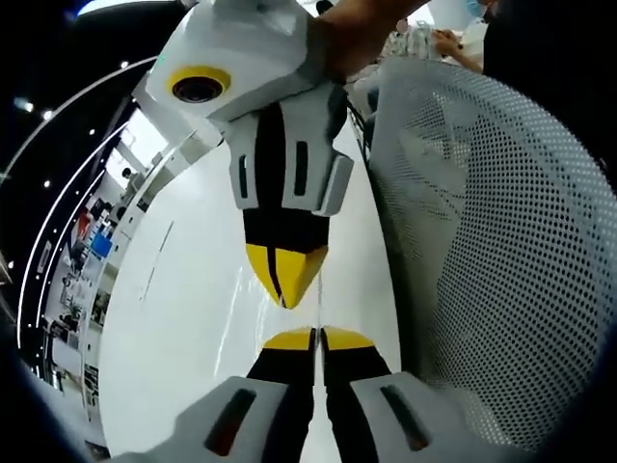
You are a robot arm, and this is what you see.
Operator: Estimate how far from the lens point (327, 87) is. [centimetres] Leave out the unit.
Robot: 7.7
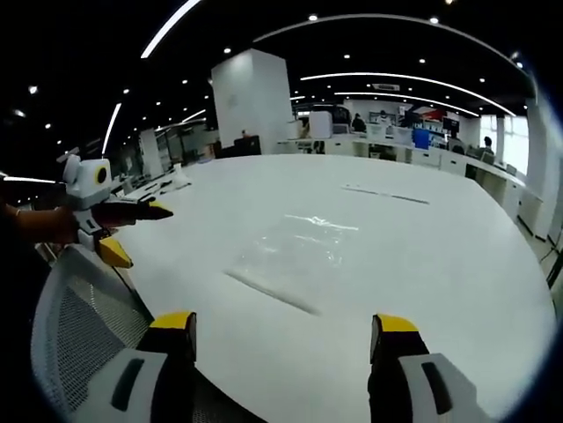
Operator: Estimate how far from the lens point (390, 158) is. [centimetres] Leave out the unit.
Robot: 380.2
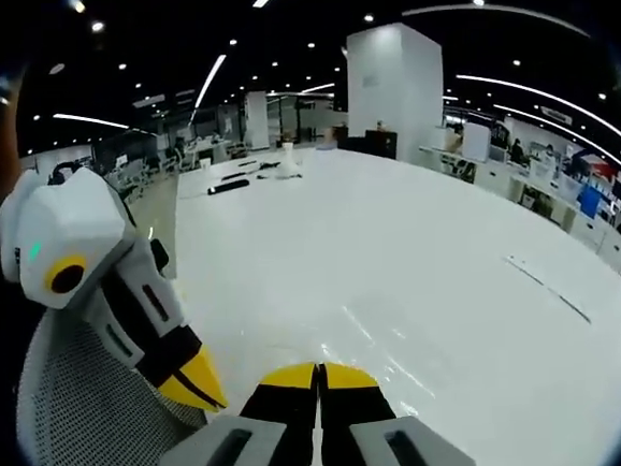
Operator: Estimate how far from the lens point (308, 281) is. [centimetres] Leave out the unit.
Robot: 33.8
